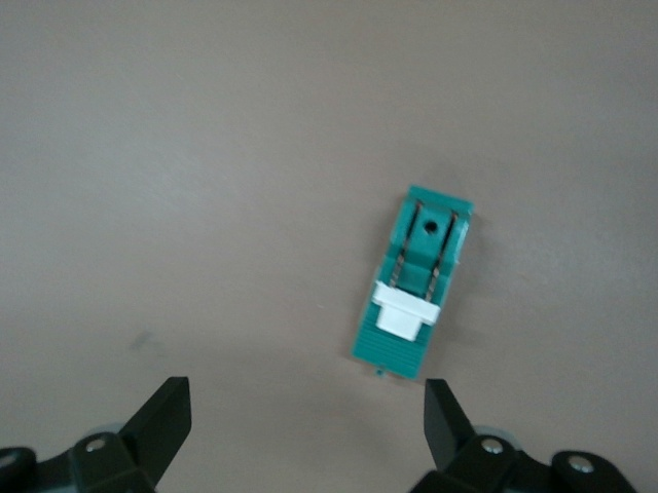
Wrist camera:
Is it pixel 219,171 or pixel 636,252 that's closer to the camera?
pixel 636,252
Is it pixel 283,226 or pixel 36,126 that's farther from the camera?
pixel 36,126
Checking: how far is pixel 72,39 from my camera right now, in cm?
35.8 cm
